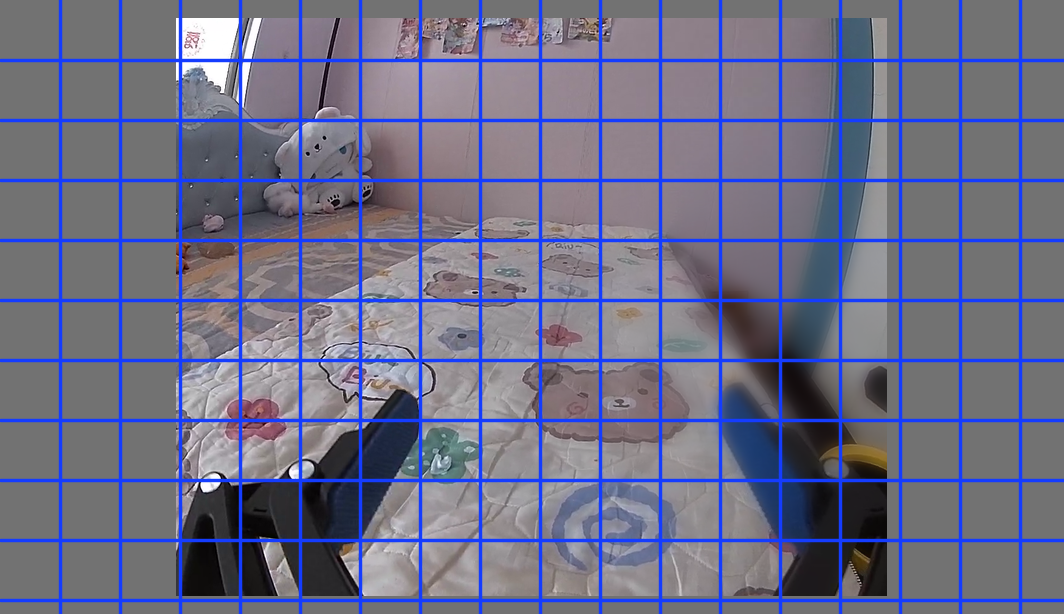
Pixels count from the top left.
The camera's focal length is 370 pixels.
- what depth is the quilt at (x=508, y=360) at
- The quilt at (x=508, y=360) is at a depth of 0.58 meters.
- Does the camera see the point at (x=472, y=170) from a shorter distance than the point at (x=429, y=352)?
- no
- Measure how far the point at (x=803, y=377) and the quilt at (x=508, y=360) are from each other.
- The vector from the point at (x=803, y=377) to the quilt at (x=508, y=360) has a length of 1.51 meters.
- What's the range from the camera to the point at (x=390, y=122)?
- Along the camera's viewing axis, the point at (x=390, y=122) is 1.89 meters out.
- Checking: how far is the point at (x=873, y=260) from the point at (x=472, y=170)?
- The estimated distance from the point at (x=472, y=170) to the point at (x=873, y=260) is 1.90 meters.
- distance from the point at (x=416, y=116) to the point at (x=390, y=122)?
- Between the point at (x=416, y=116) and the point at (x=390, y=122), the distance is 0.19 meters.
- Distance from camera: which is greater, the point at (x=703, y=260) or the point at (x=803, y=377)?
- In this photo, of the point at (x=703, y=260) and the point at (x=803, y=377), the more distant one is the point at (x=703, y=260).
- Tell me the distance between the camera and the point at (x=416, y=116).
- Looking through the camera, the point at (x=416, y=116) is about 1.83 meters away.
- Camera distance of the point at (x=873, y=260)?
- Measured from the camera, the point at (x=873, y=260) is 0.93 meters away.
